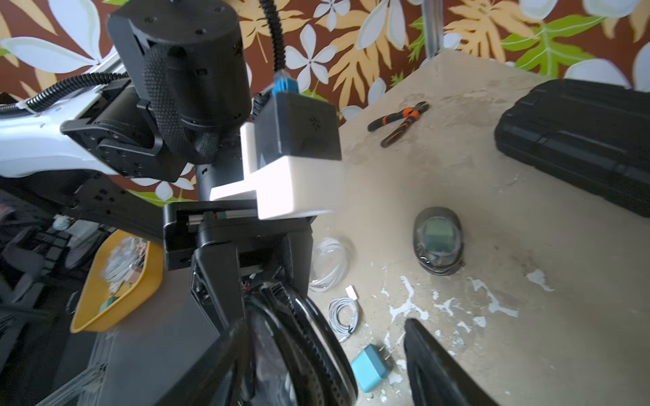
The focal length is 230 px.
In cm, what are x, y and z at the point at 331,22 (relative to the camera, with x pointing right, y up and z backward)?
(2.0, 42.8, -58.1)

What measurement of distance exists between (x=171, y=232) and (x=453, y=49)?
826 millimetres

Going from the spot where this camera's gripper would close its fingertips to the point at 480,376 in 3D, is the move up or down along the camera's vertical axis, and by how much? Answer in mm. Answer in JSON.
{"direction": "down", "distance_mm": 161}

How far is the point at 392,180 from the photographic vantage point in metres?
0.516

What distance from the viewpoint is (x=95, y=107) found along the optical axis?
0.633 ft

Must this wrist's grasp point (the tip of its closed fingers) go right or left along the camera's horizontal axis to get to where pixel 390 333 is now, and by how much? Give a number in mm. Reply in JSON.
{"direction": "right", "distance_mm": 107}

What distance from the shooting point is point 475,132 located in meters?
0.486

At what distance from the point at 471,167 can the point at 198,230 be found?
19.28 inches

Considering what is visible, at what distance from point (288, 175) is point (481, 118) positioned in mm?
572

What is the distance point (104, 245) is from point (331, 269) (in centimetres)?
89.0

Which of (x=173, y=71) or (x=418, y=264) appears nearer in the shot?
(x=173, y=71)

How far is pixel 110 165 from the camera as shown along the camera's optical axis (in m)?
0.195

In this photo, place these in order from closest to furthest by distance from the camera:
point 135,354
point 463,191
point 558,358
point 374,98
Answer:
1. point 558,358
2. point 463,191
3. point 135,354
4. point 374,98

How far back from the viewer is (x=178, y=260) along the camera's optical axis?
146mm

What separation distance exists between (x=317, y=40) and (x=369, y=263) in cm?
53.6

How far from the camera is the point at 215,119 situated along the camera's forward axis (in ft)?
0.512

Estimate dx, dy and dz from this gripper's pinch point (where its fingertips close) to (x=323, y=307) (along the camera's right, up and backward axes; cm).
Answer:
(0.0, -13.6, -34.0)

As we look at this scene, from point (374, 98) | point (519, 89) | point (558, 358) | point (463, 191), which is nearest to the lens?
point (558, 358)

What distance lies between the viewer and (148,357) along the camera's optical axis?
556 millimetres

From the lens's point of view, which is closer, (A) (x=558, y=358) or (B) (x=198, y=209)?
(B) (x=198, y=209)

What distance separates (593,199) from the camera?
0.340m

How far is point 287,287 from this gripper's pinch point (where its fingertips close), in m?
0.047

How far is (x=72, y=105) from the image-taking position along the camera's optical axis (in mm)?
197

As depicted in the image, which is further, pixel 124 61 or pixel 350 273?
pixel 350 273

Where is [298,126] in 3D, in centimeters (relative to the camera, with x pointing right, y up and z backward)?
(-1.0, 2.8, -8.9)

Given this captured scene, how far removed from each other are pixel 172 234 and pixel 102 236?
1.323 metres

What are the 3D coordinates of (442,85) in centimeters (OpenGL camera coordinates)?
(31.7, 28.9, -60.5)
